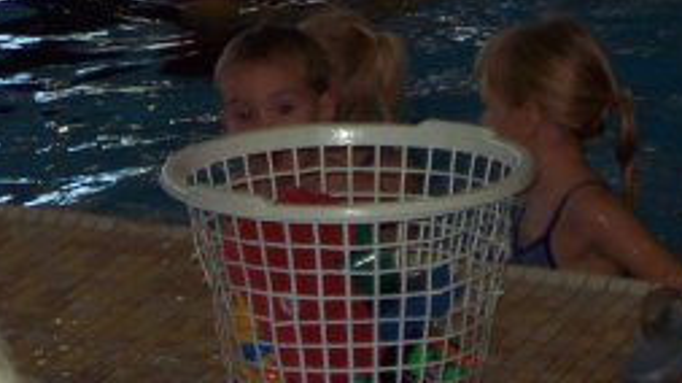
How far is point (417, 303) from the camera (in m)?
3.823
